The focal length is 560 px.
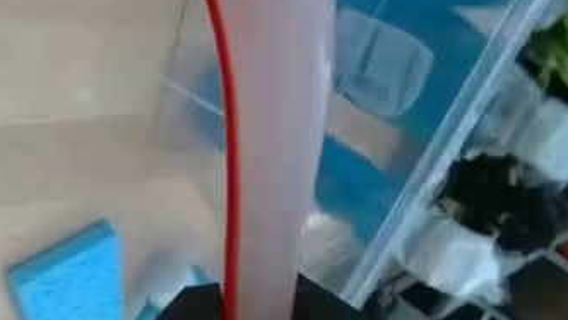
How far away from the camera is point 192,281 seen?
0.408m

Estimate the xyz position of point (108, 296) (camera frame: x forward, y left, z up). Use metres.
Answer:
(0.322, 0.107, -0.084)

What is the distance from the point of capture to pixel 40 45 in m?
0.216

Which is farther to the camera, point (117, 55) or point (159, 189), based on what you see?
point (159, 189)

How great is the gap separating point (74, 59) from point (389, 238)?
6.24 inches

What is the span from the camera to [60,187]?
26.3 cm

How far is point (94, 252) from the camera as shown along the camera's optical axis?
0.296 m

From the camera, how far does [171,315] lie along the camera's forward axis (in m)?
0.082

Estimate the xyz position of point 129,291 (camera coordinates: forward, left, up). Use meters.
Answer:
(0.355, 0.103, -0.088)

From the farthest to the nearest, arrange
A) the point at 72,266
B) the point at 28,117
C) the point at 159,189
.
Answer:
the point at 159,189 → the point at 72,266 → the point at 28,117

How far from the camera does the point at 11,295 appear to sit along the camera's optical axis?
275mm

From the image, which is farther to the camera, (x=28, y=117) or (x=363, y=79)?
(x=363, y=79)

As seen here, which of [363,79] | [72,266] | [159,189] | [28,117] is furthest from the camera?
[159,189]

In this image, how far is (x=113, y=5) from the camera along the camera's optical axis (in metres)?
0.234

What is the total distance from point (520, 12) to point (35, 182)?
0.212 meters

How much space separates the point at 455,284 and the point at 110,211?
0.180 metres

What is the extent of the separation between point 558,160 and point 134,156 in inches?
8.19

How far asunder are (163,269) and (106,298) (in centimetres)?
5.6

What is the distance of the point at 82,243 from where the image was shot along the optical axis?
291 mm

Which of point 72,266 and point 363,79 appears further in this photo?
point 72,266

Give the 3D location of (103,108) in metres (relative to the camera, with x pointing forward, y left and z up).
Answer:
(0.259, 0.087, 0.025)

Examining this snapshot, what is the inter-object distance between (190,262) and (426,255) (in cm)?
18.8

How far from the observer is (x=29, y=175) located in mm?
245
